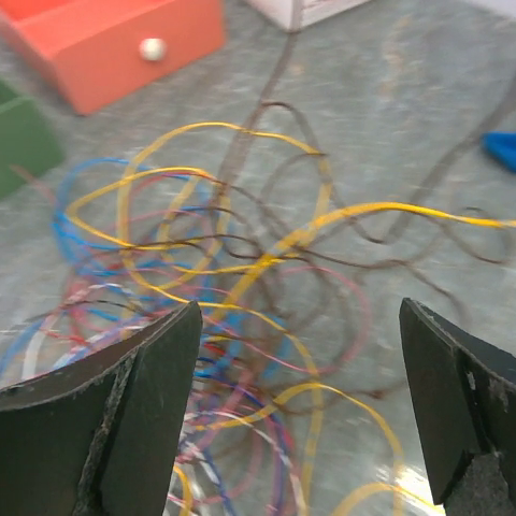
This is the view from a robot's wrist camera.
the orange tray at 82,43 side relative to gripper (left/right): left
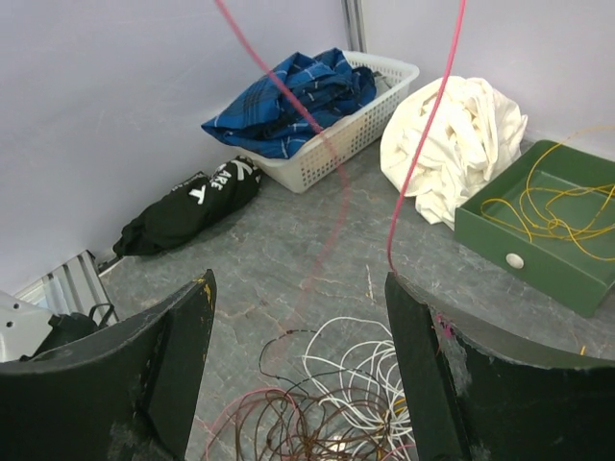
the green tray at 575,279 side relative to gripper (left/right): right
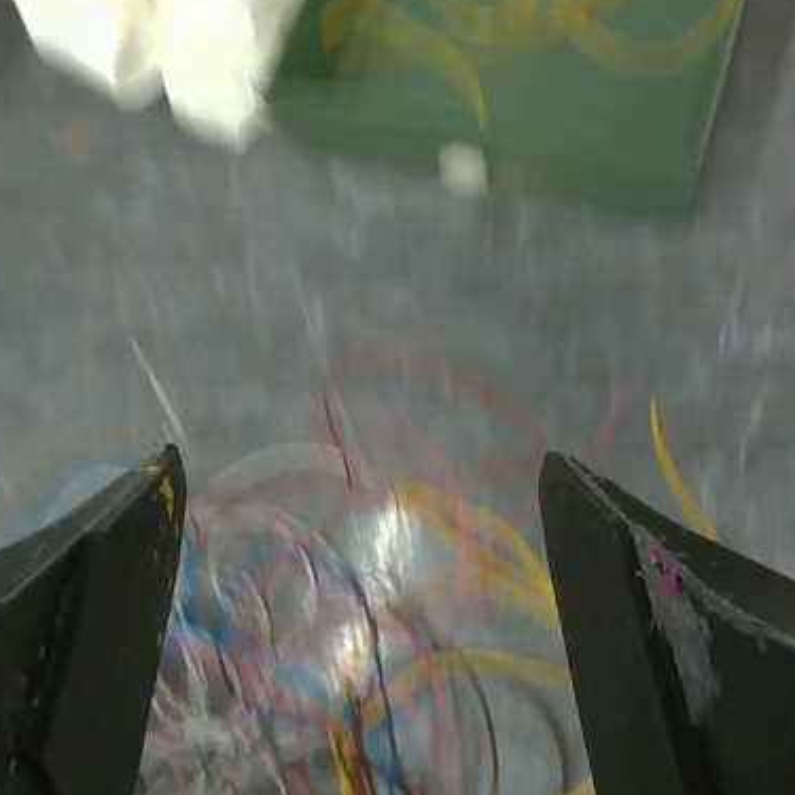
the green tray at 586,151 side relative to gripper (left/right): right
